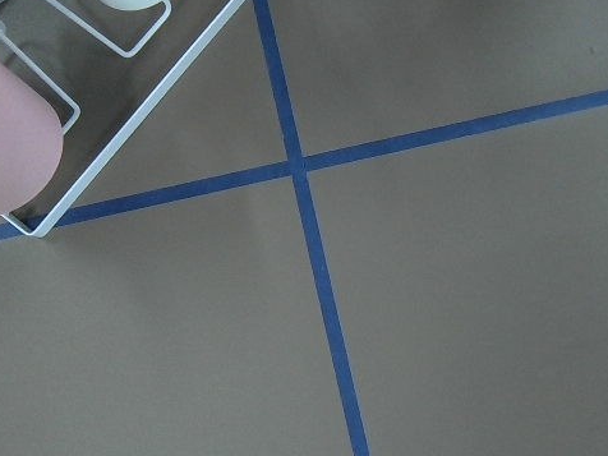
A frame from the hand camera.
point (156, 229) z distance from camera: 15.2 inches
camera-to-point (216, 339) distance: 14.9 inches
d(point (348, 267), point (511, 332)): 4.4 inches
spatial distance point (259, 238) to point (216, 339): 2.8 inches
